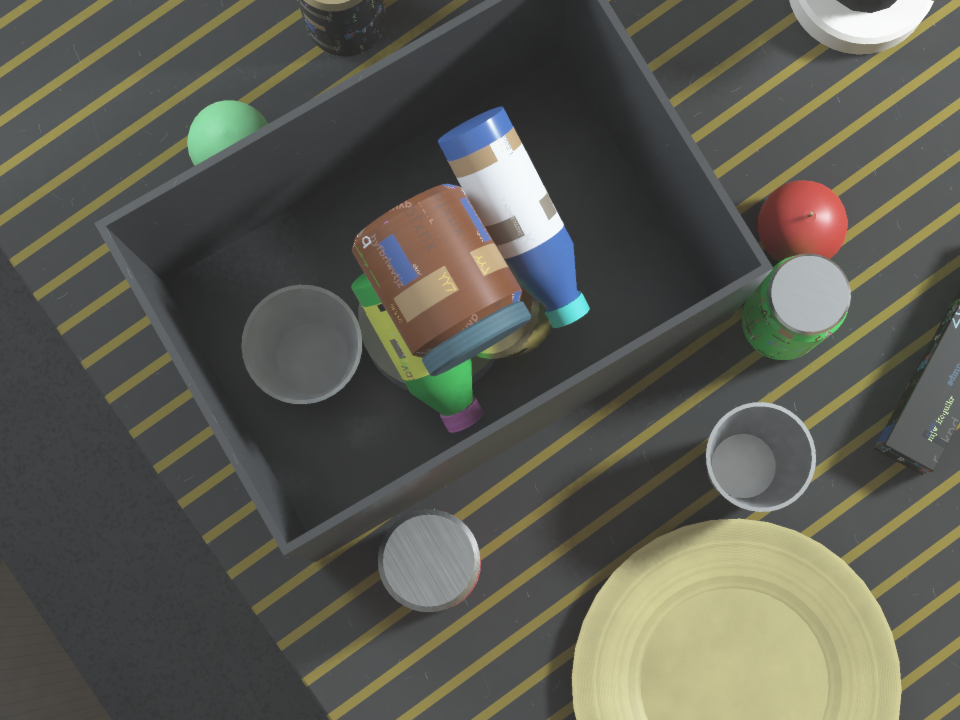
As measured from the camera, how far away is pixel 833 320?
1.30 meters

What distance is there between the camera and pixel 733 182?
144.2cm

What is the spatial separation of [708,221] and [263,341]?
354mm

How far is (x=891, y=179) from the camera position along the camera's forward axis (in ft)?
4.73

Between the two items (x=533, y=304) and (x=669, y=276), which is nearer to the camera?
(x=533, y=304)

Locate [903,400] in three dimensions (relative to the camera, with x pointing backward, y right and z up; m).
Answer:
(-1.399, 0.330, -0.032)

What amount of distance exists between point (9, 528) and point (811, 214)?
1087 mm

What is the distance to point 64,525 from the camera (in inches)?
80.61

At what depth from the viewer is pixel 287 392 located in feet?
4.52

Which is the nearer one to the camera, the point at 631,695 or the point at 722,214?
the point at 722,214

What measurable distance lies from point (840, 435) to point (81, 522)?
0.98 metres

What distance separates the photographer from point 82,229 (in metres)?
1.44

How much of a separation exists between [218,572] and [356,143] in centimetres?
81.1

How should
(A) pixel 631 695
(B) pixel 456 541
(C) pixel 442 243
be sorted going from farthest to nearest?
(A) pixel 631 695 → (B) pixel 456 541 → (C) pixel 442 243

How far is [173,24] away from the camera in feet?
4.80

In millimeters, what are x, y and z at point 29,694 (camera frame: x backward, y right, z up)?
(-1775, -445, -331)

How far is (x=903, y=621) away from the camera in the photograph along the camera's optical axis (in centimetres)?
139.6
